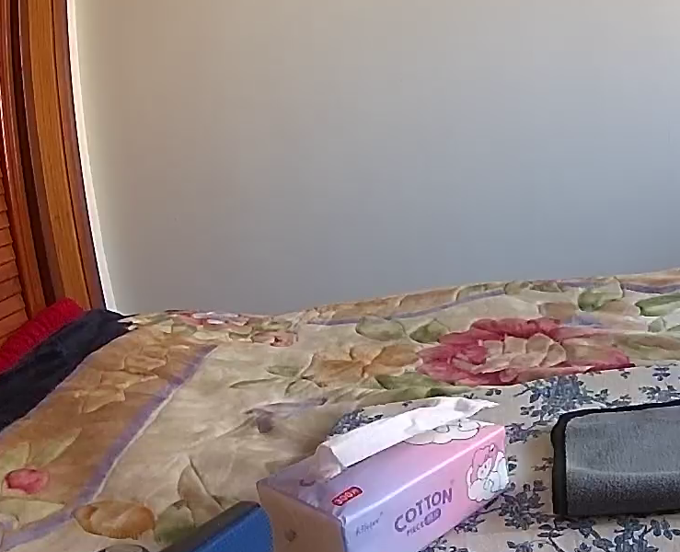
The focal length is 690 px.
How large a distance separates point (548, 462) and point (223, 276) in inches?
62.51

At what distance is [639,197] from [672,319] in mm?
945

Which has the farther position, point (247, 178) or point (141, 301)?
point (141, 301)

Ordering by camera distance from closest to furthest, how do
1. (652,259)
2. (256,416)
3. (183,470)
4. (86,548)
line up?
(86,548) < (183,470) < (256,416) < (652,259)

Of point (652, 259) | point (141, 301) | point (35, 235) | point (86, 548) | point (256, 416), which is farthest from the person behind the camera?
point (141, 301)

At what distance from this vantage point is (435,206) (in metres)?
1.825

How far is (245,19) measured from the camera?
71.86 inches

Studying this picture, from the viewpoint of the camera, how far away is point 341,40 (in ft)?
5.854

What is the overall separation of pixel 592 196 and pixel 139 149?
1301mm

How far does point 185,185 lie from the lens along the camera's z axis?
196.3cm

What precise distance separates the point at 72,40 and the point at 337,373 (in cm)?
159.4

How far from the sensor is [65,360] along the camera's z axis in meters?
0.880

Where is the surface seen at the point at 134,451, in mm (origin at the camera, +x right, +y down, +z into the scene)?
(-215, 170, 664)

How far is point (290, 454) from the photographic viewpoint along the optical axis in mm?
651

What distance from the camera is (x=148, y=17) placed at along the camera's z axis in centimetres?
188.1

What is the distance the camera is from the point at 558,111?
5.584ft

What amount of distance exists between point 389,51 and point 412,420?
1.516m

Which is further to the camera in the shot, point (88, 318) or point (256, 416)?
point (88, 318)

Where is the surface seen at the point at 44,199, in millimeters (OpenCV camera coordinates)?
(-471, -127, 1009)

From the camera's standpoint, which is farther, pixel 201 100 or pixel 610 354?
pixel 201 100

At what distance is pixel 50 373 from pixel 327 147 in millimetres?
1172

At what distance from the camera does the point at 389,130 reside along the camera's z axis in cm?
180.7

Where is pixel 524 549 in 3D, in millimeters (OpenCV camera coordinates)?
(110, 169, 389)
